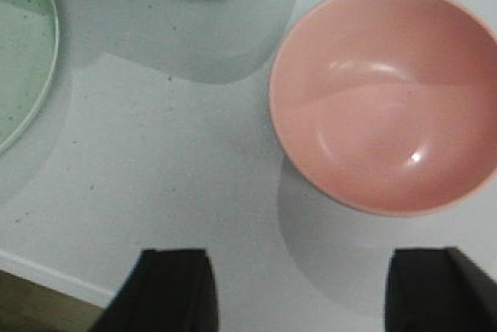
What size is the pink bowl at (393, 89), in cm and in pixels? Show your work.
True size ≈ 12.9 cm
Edges: (308, 14), (479, 186)
Size in pixels = √((479 − 308)² + (186 − 14)²) = 243 px
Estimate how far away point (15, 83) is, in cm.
37.3
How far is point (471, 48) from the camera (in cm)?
33.3
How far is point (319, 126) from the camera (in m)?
0.359
